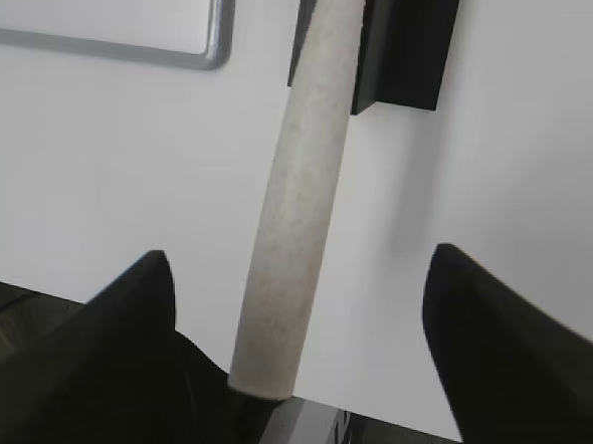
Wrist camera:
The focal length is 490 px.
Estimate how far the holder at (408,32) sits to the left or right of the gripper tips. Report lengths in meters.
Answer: right: 0.055 meters
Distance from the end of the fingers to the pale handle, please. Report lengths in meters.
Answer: ~0.026 meters
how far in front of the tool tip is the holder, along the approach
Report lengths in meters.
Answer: ~0.148 meters
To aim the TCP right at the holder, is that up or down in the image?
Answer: up
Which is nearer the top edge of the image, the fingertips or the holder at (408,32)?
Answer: the holder at (408,32)
